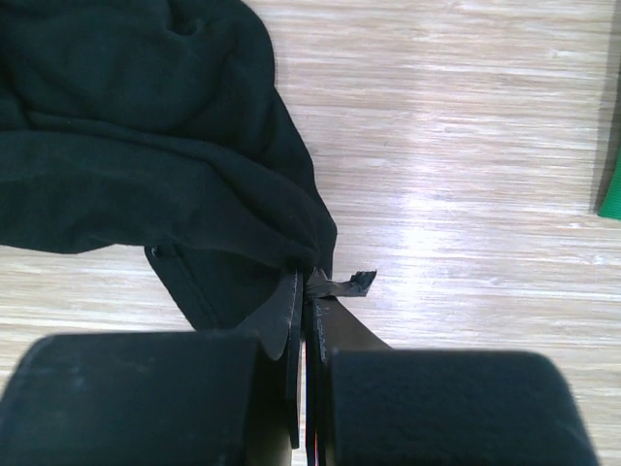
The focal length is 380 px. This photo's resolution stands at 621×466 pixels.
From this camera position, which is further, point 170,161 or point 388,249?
point 388,249

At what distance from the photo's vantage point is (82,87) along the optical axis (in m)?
0.203

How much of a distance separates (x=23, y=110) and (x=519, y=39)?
0.919 ft

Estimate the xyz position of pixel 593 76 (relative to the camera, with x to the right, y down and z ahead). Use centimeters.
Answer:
(16.2, -9.0, 21.6)

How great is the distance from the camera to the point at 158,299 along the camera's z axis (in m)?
0.233

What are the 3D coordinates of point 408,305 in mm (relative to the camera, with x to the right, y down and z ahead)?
(59, 45, 234)

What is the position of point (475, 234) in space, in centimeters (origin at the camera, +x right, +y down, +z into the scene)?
(9.9, 0.1, 22.8)

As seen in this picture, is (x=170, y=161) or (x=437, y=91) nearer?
(x=170, y=161)

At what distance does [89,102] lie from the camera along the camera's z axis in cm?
20.5

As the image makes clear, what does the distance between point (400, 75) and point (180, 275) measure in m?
0.171

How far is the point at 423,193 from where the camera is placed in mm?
225

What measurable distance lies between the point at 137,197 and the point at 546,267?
241mm

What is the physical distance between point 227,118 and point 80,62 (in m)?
0.084

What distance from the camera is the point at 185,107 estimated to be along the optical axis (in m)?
0.202

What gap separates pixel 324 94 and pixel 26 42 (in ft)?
0.535

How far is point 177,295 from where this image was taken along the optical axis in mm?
225

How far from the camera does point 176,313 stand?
0.768ft

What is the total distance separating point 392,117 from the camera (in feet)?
0.719

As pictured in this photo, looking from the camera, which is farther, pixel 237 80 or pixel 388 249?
pixel 388 249

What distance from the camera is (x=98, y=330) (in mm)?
236

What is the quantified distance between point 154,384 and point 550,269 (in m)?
0.256
